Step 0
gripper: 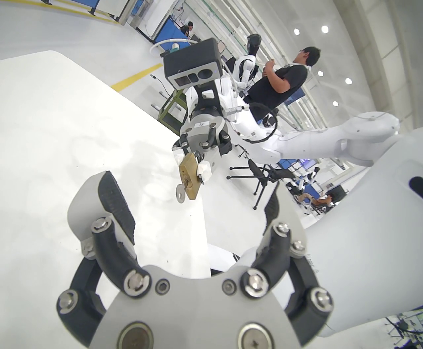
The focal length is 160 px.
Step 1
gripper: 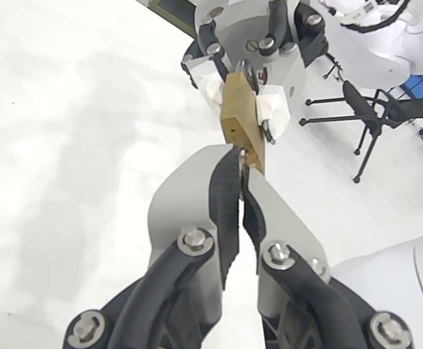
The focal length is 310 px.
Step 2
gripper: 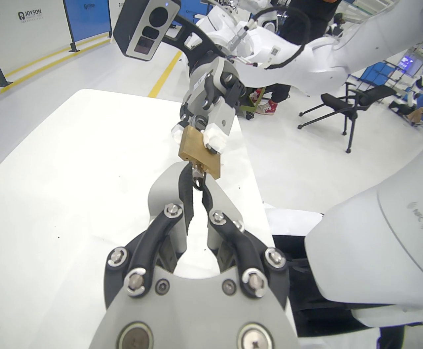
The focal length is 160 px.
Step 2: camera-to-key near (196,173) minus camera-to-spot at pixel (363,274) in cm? -9.6 centimeters.
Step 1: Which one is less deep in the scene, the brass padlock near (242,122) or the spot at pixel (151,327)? The spot at pixel (151,327).
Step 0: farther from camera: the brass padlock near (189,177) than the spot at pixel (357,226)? No.
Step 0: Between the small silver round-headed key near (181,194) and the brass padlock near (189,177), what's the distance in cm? 2.0 centimeters.
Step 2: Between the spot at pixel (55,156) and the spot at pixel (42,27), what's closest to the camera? The spot at pixel (55,156).
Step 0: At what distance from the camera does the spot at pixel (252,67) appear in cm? 204.7 centimeters.
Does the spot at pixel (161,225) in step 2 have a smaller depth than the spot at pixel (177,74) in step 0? Yes.
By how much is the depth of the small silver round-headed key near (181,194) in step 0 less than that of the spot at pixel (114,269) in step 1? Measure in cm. 10.7 centimeters.
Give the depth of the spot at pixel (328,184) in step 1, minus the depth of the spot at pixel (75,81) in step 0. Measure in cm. 163.0 centimeters.
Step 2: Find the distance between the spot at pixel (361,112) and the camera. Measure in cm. 296.5 centimeters.
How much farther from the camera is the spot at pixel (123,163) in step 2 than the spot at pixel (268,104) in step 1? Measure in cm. 22.4 centimeters.
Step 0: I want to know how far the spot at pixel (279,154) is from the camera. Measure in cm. 54.4 centimeters.
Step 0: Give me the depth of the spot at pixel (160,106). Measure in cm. 232.6 centimeters.
